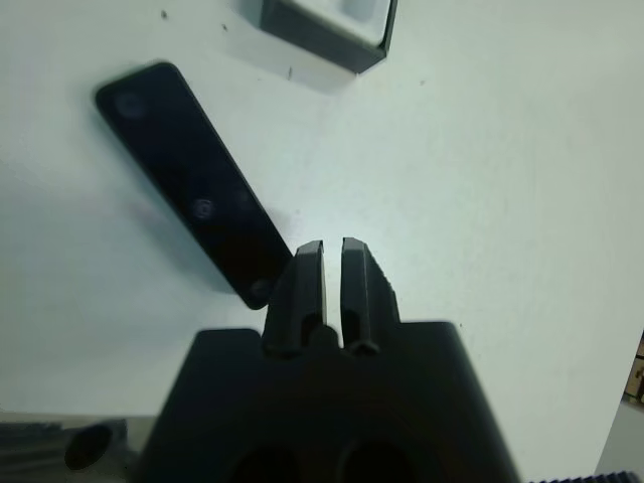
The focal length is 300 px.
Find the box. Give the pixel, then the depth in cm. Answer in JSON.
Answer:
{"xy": [332, 31], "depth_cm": 11.3}

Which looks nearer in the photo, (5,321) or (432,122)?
(5,321)

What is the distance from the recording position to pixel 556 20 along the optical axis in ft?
0.652

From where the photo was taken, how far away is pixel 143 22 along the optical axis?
0.331ft

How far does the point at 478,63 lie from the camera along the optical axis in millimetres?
174

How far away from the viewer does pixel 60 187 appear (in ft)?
0.330

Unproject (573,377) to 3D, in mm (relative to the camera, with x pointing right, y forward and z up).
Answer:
(257, 315, -128)

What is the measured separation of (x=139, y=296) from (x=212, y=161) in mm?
60

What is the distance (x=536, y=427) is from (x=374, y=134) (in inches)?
13.02

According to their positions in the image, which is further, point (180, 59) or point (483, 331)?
point (483, 331)

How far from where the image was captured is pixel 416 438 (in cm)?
4.5

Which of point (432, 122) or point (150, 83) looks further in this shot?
point (432, 122)

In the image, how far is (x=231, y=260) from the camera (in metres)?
0.123

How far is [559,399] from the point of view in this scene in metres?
0.310

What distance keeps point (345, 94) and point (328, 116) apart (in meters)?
0.014

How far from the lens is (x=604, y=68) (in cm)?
23.7

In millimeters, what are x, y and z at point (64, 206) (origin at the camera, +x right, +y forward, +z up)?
(-93, 102, 18)

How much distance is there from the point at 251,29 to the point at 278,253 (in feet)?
0.293
